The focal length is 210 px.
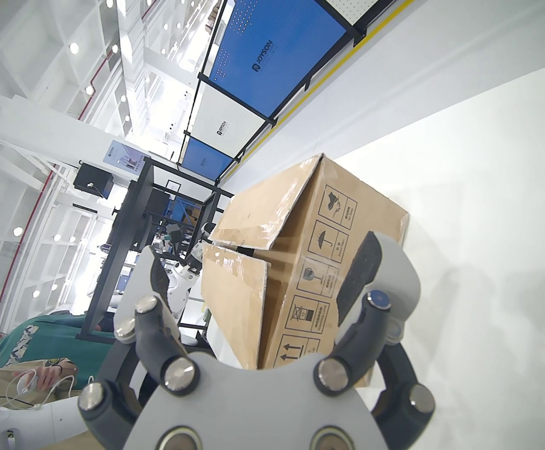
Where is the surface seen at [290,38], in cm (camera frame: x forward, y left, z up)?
(196.0, -19.8, 189.6)

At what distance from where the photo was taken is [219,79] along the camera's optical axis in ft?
8.583

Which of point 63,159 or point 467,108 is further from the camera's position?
point 63,159

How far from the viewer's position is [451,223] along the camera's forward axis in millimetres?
237

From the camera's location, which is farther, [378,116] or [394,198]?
[378,116]

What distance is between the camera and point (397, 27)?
138.1 cm

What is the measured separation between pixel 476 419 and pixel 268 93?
3.181 meters

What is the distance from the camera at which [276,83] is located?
2519 millimetres

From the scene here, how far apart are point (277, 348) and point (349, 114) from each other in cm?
180.7

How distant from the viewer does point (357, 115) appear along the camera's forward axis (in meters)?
1.496

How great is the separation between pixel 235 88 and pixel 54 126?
2.586 meters

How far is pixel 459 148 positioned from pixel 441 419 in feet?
1.002

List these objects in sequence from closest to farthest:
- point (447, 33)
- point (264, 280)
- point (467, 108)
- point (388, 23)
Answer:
point (264, 280) → point (467, 108) → point (447, 33) → point (388, 23)

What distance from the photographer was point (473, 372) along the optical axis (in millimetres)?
181

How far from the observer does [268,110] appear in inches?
116.61

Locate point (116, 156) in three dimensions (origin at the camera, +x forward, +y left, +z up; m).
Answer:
(2.935, 2.262, 1.023)

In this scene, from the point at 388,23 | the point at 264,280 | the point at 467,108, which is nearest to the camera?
the point at 264,280

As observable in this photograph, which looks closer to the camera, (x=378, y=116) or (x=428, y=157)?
(x=428, y=157)

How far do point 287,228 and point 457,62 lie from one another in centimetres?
143.5

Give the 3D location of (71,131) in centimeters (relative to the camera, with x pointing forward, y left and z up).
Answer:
(270.0, 281.0, 135.1)

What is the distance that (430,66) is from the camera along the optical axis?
1.066 m

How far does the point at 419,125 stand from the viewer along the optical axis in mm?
306

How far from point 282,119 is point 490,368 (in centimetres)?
309.3
